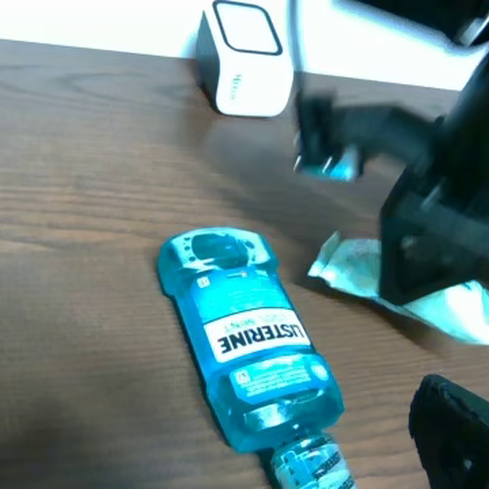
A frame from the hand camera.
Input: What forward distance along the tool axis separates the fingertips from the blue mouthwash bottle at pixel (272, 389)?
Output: 8.9 cm
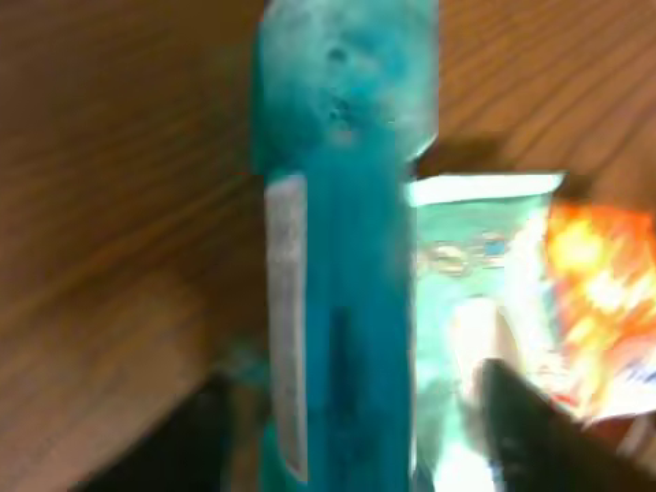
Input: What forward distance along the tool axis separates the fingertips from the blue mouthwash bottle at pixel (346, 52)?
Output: 1.7 cm
